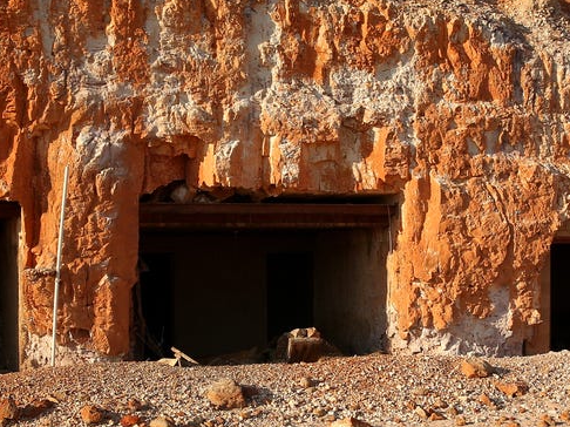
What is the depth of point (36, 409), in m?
10.406
